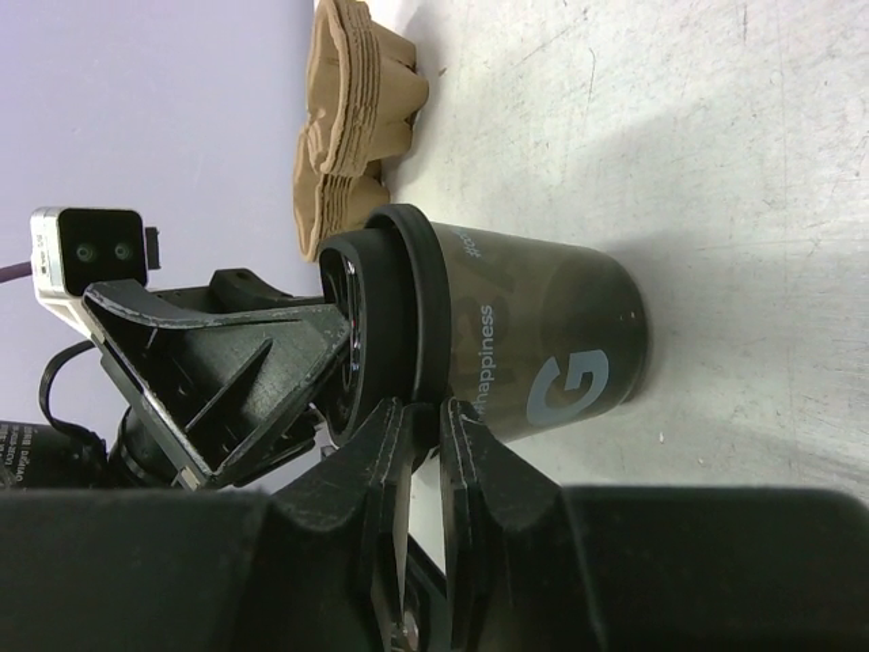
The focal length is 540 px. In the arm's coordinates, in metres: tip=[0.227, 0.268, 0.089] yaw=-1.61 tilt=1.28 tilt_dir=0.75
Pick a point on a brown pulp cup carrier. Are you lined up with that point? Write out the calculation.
Brown pulp cup carrier: pixel (367, 91)
Going straight down, the gripper lands at: (485, 384)
Error right in the image ≈ -0.205 m
Error up in the image ≈ 0.140 m
Image right, in the arm's axes = (cos(yaw), sin(yaw)) = (cos(-1.61), sin(-1.61)) = (-0.039, -0.999)
Image up, in the arm's axes = (-sin(yaw), cos(yaw)) = (0.999, -0.039)
Move = error right · image right + error up · image up = -0.205 · (-0.039, -0.999) + 0.140 · (0.999, -0.039) = (0.148, 0.199) m
New position = tip + move = (0.227, 0.268) + (0.148, 0.199) = (0.375, 0.467) m
Distance to move = √(0.148² + 0.199²) = 0.248 m
Lined up (within 0.02 m)? 0.248 ≥ 0.02, so no
